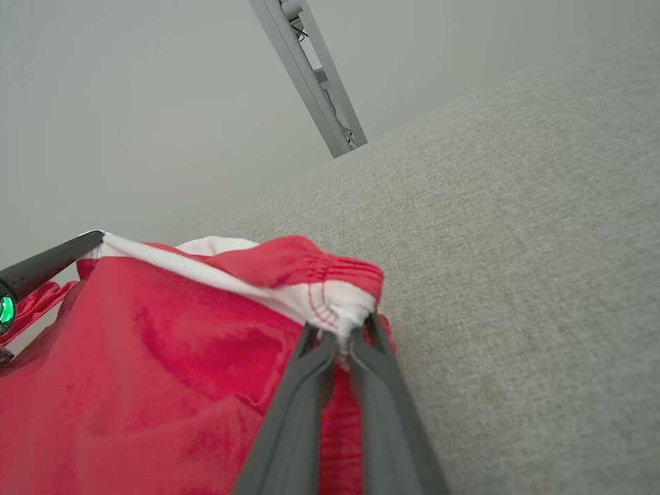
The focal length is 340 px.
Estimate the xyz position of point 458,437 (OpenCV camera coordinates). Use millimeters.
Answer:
(35, 51, 86)

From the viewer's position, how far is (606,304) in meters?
0.096

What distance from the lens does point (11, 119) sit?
58.4 cm

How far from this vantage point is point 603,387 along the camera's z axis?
0.265ft

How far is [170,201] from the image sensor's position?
2.210ft

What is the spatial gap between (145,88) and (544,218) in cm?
61.6

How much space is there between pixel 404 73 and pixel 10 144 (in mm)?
694

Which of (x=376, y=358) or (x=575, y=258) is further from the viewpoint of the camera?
(x=575, y=258)

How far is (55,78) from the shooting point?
54.8 centimetres

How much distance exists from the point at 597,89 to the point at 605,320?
0.164 metres

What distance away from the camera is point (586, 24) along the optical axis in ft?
1.602

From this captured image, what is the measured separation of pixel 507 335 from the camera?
10.2 centimetres

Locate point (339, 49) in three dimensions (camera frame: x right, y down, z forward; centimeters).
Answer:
(1.4, -29.5, 52.8)

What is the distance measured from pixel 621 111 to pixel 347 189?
15.4 centimetres

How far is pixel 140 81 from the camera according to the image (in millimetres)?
551

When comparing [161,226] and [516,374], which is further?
[161,226]

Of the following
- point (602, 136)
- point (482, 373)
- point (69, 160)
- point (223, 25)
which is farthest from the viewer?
point (69, 160)

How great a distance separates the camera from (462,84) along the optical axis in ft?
1.793

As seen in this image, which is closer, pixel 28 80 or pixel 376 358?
pixel 376 358

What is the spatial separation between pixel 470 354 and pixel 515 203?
78mm

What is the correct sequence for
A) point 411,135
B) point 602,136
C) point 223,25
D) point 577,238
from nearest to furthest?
1. point 577,238
2. point 602,136
3. point 411,135
4. point 223,25

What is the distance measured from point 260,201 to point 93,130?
46.6cm

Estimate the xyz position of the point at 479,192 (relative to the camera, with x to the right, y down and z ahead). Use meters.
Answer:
(0.072, -0.026, 0.164)
